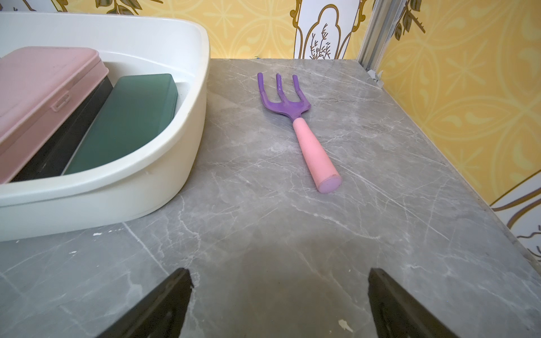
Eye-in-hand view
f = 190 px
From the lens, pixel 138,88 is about 24.9 cm away.
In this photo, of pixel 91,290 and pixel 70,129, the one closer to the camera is pixel 91,290.
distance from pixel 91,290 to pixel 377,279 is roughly 19.3 cm
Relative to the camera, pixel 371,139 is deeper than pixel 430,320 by 20.4 cm.
